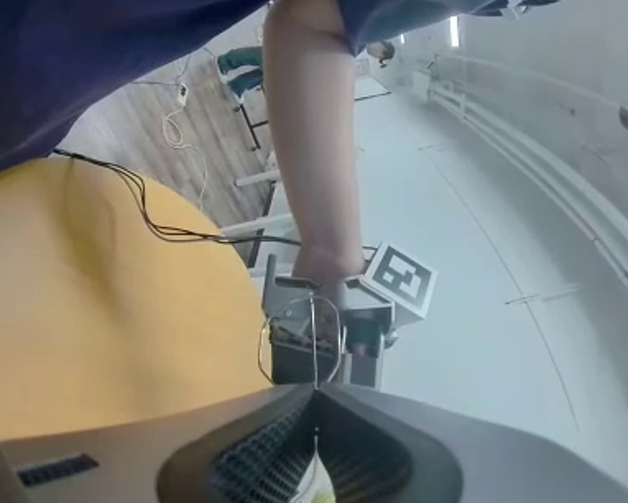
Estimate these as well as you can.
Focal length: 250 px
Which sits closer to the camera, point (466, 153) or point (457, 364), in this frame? Point (457, 364), I think.
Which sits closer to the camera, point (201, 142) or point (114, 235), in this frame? Point (114, 235), I think.
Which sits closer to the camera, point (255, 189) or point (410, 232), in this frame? Point (410, 232), I think.
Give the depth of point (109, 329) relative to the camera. Maybe 0.3 meters.
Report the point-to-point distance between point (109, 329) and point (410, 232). I'd say 2.1 meters.
